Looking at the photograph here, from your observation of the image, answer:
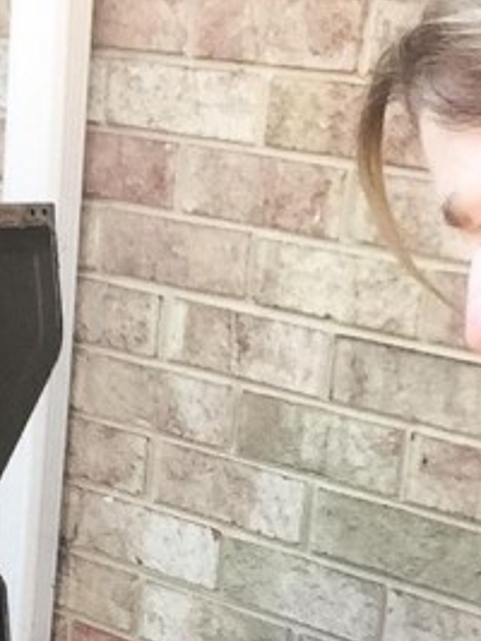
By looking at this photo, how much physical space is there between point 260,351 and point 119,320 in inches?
8.6

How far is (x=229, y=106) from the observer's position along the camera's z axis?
159 cm

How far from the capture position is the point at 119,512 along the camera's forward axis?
1.76m

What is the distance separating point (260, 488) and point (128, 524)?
0.23 m

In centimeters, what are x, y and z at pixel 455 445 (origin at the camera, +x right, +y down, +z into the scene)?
(24, 14, 147)

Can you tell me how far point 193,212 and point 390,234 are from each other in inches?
24.5

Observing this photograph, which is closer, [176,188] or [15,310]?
[15,310]

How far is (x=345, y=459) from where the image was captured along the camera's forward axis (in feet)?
5.10

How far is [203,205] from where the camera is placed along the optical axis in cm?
162

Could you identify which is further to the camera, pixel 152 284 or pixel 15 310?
pixel 152 284

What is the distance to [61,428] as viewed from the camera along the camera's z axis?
1758 mm

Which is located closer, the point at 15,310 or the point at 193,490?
the point at 15,310

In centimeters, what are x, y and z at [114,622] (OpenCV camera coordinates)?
(-17, 42, 179)

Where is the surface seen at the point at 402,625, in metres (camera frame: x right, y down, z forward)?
(0.19, 0.37, 1.54)

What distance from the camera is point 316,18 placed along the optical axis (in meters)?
1.51

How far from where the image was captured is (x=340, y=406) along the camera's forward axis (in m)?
1.55

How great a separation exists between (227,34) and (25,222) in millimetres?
553

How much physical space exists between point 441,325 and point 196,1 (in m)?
0.49

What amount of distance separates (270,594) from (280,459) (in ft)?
0.59

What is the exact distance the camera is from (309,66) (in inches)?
59.9

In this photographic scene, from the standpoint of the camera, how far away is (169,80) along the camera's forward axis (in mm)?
1633
